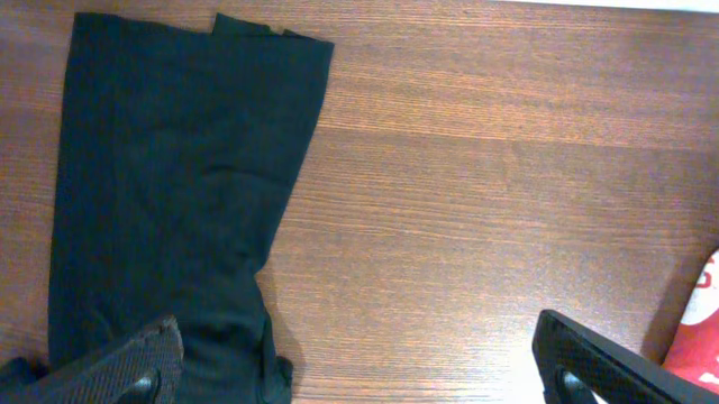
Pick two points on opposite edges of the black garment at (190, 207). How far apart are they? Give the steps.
Physical size ≈ 22.4 cm
Opposite edges: (57, 191), (280, 218)
Size in the image = √((280 - 57)² + (218 - 191)²) = 225 px
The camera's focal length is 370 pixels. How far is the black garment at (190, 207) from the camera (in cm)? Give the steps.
Distance from the camera = focal length × physical size / size in the image = 370 × 22.4 / 225 = 36.8 cm
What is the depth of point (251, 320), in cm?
34.6
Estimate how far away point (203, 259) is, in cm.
35.3
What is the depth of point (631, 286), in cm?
36.3
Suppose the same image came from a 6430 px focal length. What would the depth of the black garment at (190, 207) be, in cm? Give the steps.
Distance from the camera = focal length × physical size / size in the image = 6430 × 22.4 / 225 = 640.1 cm
